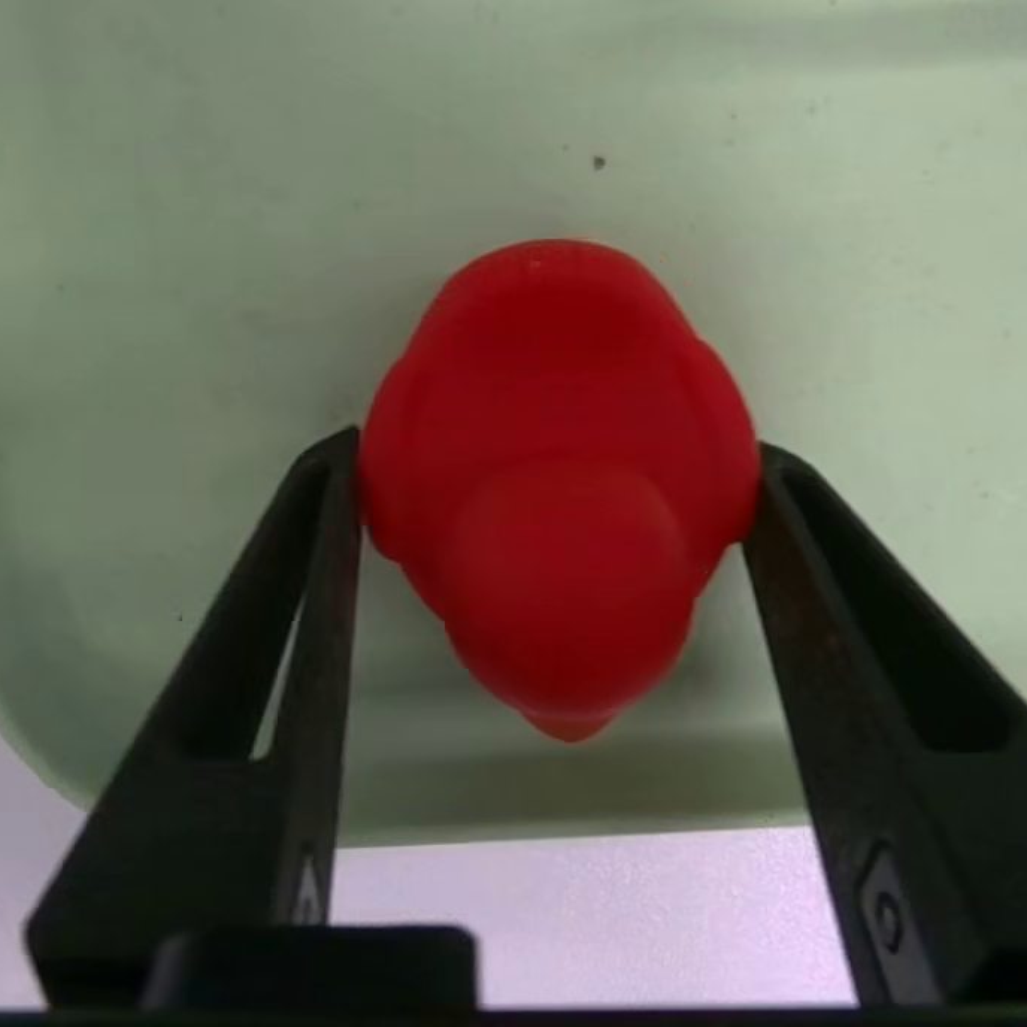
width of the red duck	0.05 m
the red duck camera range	0.11 m
